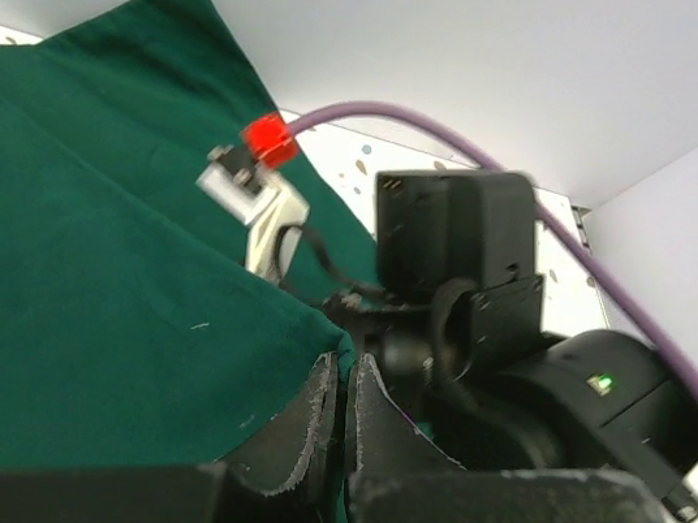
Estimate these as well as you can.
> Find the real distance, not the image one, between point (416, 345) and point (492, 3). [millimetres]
Approximately 321 mm.
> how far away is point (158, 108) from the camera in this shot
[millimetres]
Approximately 413 mm.
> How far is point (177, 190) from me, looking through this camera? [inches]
Approximately 15 in.
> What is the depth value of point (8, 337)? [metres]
Approximately 0.28 m.
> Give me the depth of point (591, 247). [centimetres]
Approximately 71 cm.
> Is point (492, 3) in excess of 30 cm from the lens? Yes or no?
Yes.
